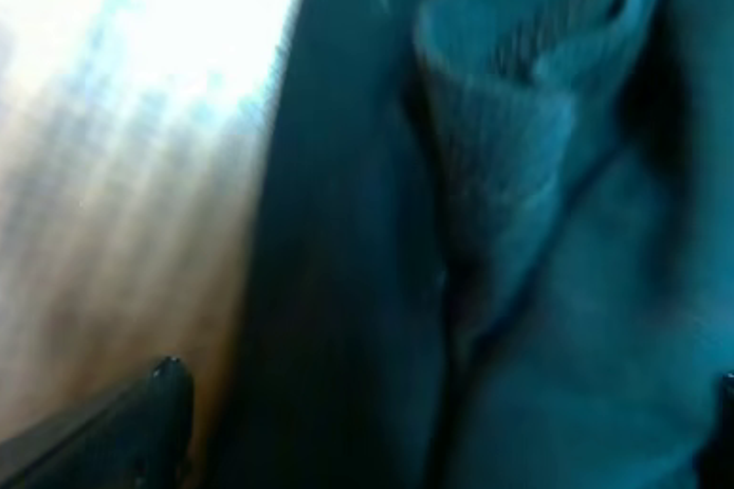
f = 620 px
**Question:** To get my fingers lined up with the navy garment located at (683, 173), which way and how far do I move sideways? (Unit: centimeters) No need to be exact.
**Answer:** 4 cm right

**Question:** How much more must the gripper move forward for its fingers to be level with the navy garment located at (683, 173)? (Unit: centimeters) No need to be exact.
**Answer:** approx. 3 cm

